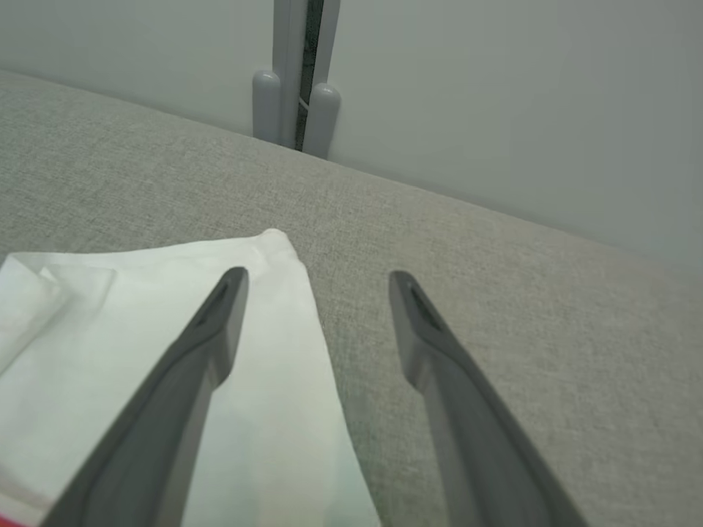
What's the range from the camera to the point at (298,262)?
18.1 cm
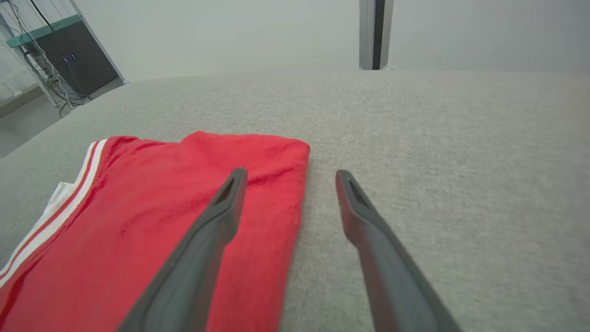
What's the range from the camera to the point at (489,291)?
11.0 cm
